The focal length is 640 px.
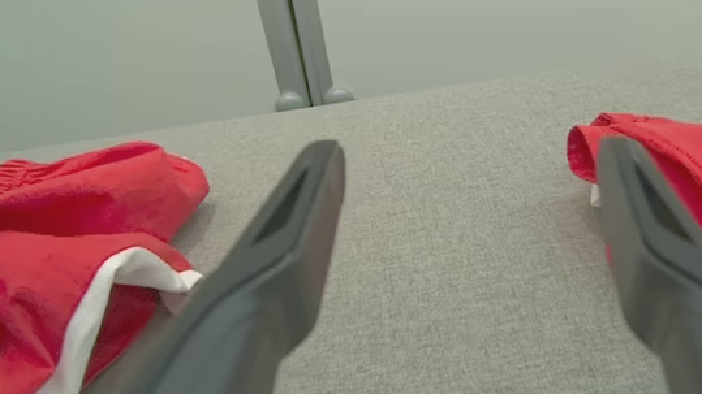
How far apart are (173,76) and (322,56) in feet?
0.65

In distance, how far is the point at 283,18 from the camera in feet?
2.73

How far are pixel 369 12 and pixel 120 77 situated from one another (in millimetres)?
338

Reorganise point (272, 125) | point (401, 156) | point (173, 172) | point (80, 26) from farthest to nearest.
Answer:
point (80, 26), point (272, 125), point (401, 156), point (173, 172)

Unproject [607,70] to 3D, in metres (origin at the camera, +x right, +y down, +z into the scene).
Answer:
(0.214, -0.104, 0.508)

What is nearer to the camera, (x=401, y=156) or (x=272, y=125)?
(x=401, y=156)

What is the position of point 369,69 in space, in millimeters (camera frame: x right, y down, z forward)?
(25, -172, 867)

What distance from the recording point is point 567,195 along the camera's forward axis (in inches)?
14.32

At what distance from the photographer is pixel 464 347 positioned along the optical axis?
29.1 centimetres

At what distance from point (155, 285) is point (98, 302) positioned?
33 mm

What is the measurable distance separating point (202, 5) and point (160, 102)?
0.494 ft

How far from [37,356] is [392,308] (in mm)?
145

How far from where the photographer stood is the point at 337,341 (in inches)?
12.02

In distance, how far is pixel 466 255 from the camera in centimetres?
33.7

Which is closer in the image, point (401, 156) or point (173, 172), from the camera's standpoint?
point (173, 172)

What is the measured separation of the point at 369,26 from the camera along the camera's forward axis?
0.83 meters

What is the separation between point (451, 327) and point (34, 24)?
0.75 m

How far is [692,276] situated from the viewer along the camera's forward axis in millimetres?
76

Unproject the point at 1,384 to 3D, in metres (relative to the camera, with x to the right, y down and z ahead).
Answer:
(-0.125, 0.067, 0.261)

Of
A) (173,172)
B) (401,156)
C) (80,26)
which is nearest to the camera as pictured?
(173,172)

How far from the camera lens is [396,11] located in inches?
32.16

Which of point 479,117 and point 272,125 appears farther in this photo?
point 272,125

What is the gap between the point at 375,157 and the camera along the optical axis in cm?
43.3
